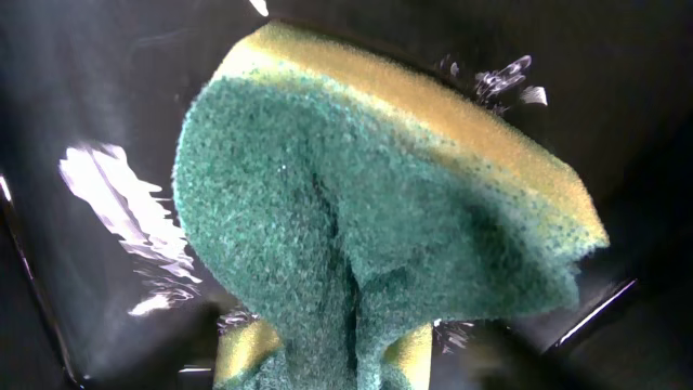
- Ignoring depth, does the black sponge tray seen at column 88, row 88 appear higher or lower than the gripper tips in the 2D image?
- higher
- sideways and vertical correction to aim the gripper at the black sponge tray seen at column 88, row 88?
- 5.8 cm to the left and 5.9 cm up
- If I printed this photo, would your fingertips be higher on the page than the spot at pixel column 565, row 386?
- yes
